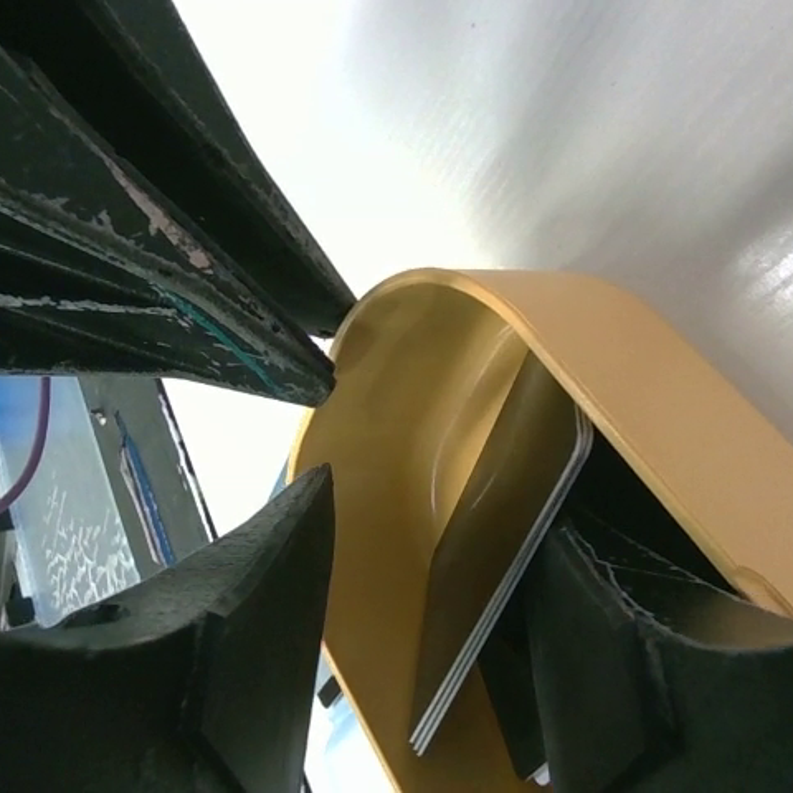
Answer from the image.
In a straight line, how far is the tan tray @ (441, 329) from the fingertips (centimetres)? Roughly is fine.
3

